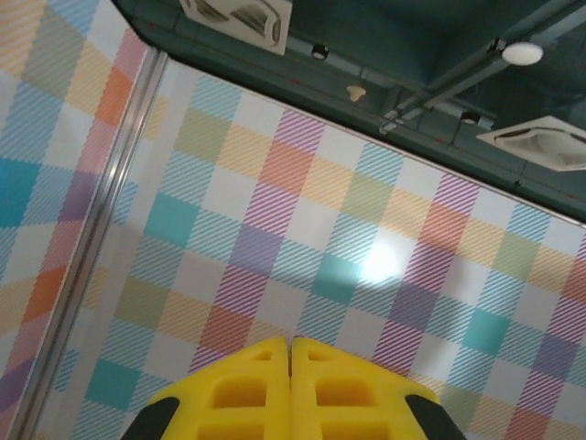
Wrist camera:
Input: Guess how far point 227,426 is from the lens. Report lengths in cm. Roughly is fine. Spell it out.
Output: six centimetres
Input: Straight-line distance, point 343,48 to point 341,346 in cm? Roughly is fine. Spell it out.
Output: two hundred fifty-eight centimetres
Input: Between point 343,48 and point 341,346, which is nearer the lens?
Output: point 341,346
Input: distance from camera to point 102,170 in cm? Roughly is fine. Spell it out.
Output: sixty-five centimetres
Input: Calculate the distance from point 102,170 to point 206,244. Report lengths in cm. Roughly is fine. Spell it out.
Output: twenty-three centimetres
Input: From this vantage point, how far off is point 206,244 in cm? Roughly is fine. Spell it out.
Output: seventy-one centimetres
